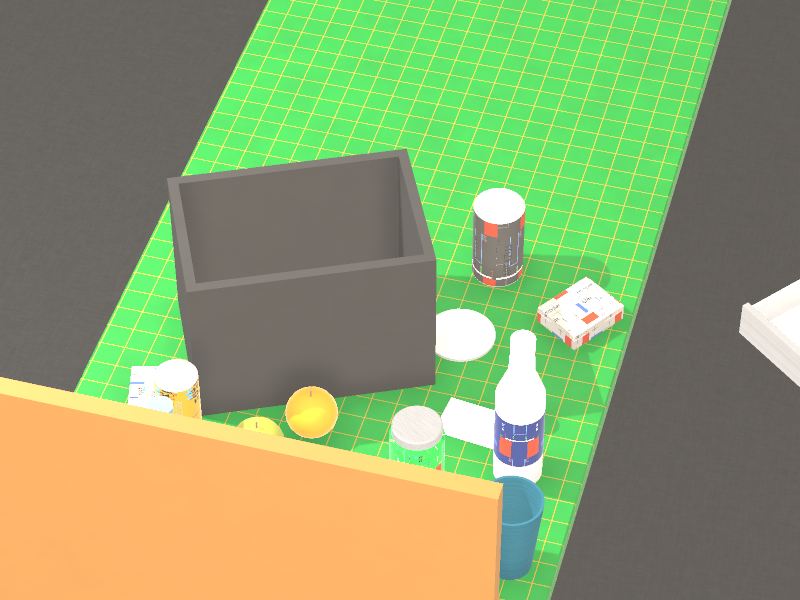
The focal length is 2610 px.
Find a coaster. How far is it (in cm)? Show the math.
Position in the image: (463, 335)
Edge pixels: (436, 335), (495, 335)
Apparent size = 495 - 436 = 59 px
Real size ~ 7.5 cm
Depth = focal length * real size / apparent size = 2610 * 7.5 / 59 = 331.8 cm
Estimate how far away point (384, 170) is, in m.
3.255
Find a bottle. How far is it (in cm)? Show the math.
Position in the image: (519, 413)
Edge pixels: (495, 405), (545, 407)
Apparent size = sqrt((545 - 495)**2 + (407 - 405)**2) = 50 px
Real size ~ 5.9 cm
Depth = focal length * real size / apparent size = 2610 * 5.9 / 50 = 308.0 cm
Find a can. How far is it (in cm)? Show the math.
Position in the image: (498, 237)
Edge pixels: (497, 286), (499, 188)
Apparent size = sqrt((499 - 497)**2 + (286 - 188)**2) = 98 px
Real size ~ 13.2 cm
Depth = focal length * real size / apparent size = 2610 * 13.2 / 98 = 351.6 cm
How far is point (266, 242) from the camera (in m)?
3.308
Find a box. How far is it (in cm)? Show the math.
Position in the image: (469, 422)
Edge pixels: (442, 414), (493, 429)
Apparent size = sqrt((493 - 442)**2 + (429 - 414)**2) = 53 px
Real size ~ 6.7 cm
Depth = focal length * real size / apparent size = 2610 * 6.7 / 53 = 329.9 cm
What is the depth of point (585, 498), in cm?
429.6
